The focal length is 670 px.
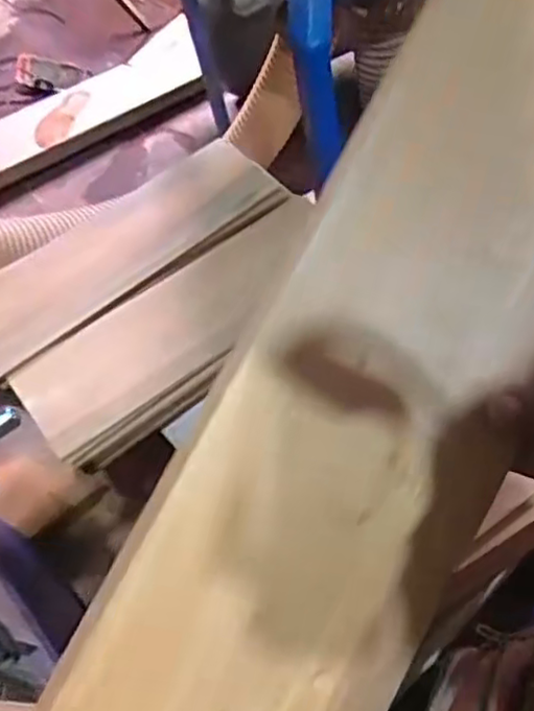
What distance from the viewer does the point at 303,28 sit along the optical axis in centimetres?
94.4

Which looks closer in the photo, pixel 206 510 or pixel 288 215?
pixel 206 510

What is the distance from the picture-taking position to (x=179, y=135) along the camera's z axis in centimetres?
228.5

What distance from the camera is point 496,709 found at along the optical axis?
506 millimetres

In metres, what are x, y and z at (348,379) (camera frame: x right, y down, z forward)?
(0.037, 0.011, 0.282)

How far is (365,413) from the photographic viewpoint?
0.948 feet

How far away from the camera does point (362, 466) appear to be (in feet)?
0.998

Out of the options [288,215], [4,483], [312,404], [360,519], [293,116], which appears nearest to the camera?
[312,404]

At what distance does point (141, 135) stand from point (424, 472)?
214.4 cm

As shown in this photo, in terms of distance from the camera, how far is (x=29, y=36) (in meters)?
2.634

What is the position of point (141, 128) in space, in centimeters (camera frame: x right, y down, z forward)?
(-36.9, -72.1, 227.5)

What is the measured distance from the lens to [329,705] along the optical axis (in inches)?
12.62

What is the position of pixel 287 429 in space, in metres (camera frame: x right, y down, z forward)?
(0.012, 0.031, 0.280)

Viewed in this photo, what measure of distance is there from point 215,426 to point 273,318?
0.152 ft

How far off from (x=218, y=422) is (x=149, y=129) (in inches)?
85.55

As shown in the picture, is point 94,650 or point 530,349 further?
point 530,349

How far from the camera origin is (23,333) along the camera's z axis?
1.091 m

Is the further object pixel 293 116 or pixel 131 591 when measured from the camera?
pixel 293 116

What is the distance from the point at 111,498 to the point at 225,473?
4.399 feet

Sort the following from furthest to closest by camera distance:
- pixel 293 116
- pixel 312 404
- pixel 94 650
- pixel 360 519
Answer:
pixel 293 116 → pixel 360 519 → pixel 312 404 → pixel 94 650

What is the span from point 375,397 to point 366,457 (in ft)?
0.107

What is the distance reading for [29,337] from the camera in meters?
1.092

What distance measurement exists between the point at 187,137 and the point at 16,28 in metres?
0.818
